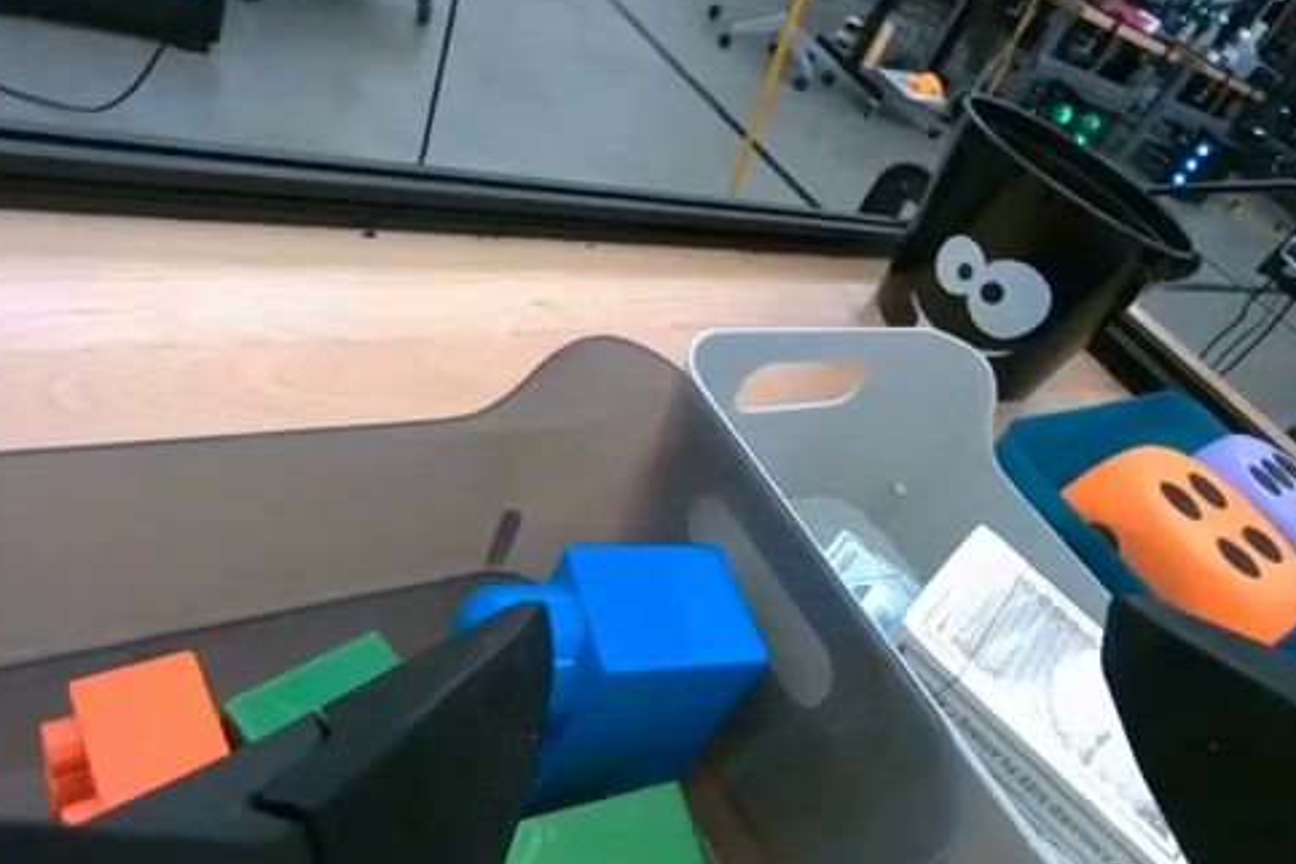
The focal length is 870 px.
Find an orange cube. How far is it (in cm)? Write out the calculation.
Position in the image: (1173, 519)
Edges: (1113, 457), (1288, 632)
Size in the image = √((1288 - 1113)² + (632 - 457)²) = 247 px
Physical size ≈ 7.8 cm
Distance from the camera = focal length · physical size / size in the image = 870 · 7.8 / 247 = 27.5 cm
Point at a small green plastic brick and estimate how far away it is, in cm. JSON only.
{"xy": [602, 851], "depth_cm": 16.9}
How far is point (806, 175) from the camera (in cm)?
293.0
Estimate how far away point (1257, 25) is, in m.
4.050
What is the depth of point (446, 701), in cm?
7.8
